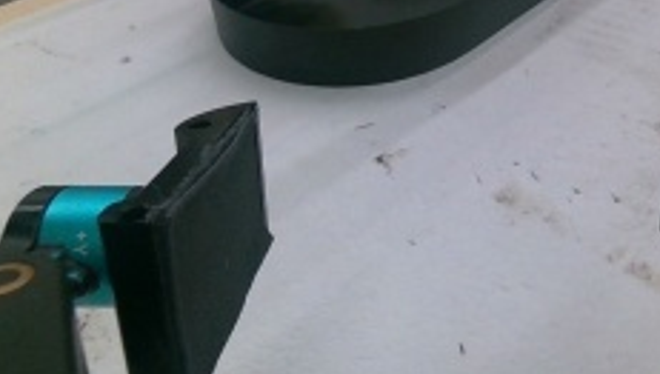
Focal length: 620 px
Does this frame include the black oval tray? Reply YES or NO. YES
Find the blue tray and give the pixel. not in the image
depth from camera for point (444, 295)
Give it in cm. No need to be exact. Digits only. 19
